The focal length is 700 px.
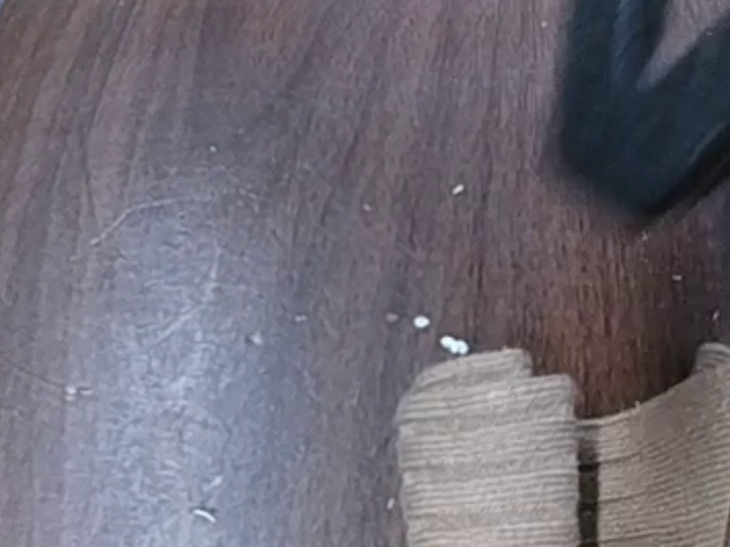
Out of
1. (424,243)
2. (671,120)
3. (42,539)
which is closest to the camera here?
(671,120)

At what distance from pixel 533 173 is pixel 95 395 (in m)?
0.093

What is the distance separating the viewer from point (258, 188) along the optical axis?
5.35 inches

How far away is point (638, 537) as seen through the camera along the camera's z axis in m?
0.101

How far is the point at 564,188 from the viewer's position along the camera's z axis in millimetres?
134

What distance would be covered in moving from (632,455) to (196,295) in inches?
3.22

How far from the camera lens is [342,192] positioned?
0.135m

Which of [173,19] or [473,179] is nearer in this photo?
[473,179]

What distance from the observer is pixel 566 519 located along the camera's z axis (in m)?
0.092

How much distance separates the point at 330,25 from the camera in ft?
0.510

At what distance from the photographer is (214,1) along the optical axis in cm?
16.2

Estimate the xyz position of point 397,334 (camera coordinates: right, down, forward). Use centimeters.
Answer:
(0.6, 1.1, 12.1)

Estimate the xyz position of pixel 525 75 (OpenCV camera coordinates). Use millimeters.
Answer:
(34, -44, 147)

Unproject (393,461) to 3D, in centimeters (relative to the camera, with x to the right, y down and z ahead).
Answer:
(0.4, 3.1, 11.1)

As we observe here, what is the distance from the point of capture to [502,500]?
9.1 centimetres

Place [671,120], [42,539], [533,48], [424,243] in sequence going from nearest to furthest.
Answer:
[671,120]
[42,539]
[424,243]
[533,48]

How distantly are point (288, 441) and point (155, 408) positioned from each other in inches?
0.97

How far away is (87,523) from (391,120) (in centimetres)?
9.7

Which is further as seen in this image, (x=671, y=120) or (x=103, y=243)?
(x=103, y=243)

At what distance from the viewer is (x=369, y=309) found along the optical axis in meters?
0.124

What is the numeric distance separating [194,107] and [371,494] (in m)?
0.089
